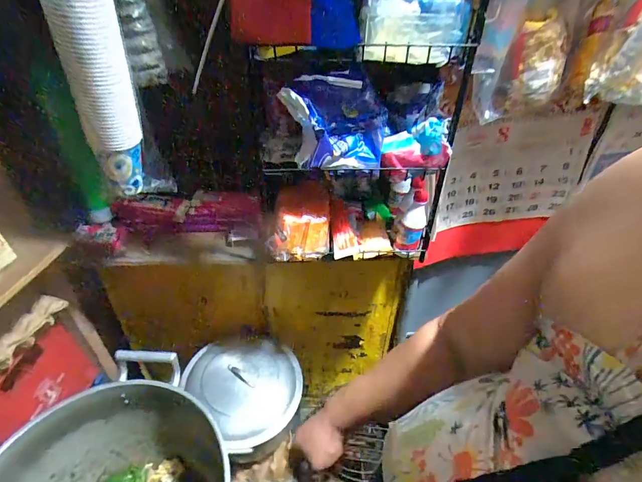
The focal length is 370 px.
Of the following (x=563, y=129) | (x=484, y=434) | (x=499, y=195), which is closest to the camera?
(x=484, y=434)

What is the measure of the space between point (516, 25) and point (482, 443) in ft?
1.733

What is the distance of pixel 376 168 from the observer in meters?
0.591

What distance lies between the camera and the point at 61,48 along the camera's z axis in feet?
1.419

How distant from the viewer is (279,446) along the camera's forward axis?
41.43 inches

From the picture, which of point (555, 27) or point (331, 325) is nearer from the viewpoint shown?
point (555, 27)

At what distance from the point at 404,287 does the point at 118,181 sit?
728mm

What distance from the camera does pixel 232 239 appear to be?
77.6cm

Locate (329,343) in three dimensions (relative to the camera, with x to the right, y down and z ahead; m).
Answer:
(0.025, 0.323, 1.174)

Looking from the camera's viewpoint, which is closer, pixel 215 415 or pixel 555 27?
pixel 555 27

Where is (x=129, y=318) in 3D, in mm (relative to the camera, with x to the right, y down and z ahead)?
(-511, 206, 995)

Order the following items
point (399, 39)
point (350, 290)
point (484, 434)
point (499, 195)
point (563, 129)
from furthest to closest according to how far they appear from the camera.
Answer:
point (350, 290), point (499, 195), point (563, 129), point (399, 39), point (484, 434)

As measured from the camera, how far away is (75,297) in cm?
89.7

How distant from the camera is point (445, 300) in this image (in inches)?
40.31

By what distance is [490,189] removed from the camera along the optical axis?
2.682 feet

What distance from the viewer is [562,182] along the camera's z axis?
802 mm

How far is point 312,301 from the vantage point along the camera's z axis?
106.0 cm

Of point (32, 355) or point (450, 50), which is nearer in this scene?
point (450, 50)

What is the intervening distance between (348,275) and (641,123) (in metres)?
0.679

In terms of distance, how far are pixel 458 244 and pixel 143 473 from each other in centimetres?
88.9

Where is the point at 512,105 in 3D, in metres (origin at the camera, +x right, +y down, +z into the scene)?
(0.304, -0.215, 0.590)

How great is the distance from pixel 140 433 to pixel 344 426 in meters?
0.592

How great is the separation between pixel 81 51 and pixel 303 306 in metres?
0.791
